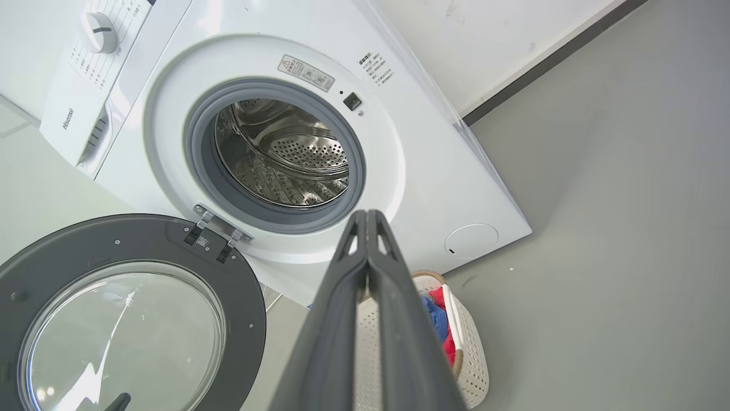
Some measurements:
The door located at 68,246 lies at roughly 17.8 inches from the camera.
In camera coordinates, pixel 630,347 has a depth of 15.8 inches.
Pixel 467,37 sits 34.7 inches from the camera.
